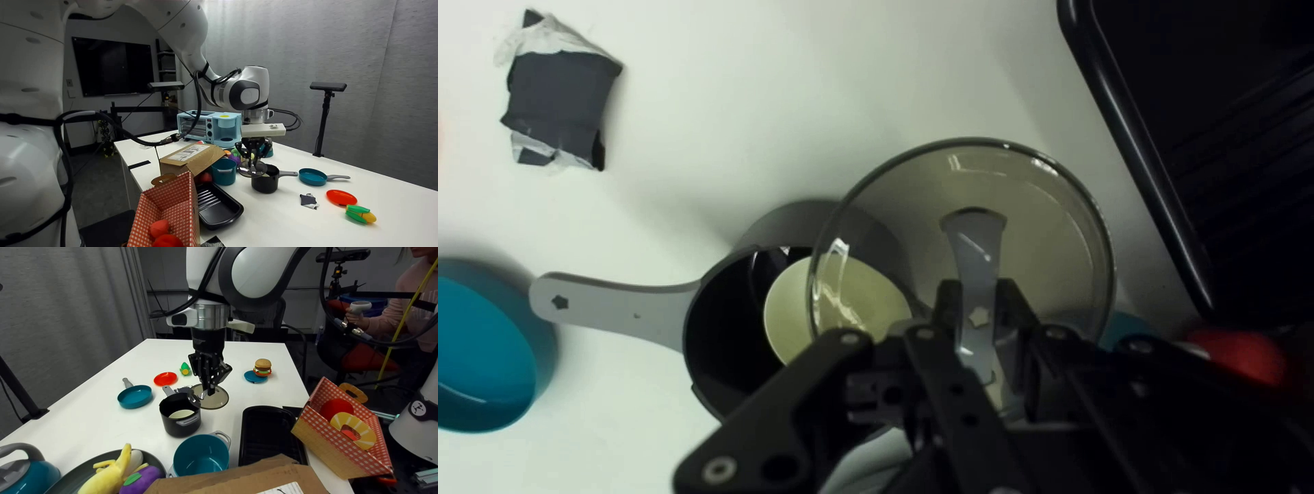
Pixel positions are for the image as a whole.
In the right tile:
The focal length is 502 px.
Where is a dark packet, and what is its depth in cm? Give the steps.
Pixel: (562, 97)
Opposite edges: (505, 83), (608, 102)
Apparent size = sqrt((608 - 505)^2 + (102 - 83)^2) = 105 px
Physical size: about 5.4 cm
Depth = focal length * physical size / apparent size = 502 * 5.4 / 105 = 25.8 cm
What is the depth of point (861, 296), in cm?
18.7
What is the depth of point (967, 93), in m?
0.26
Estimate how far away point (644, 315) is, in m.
0.24
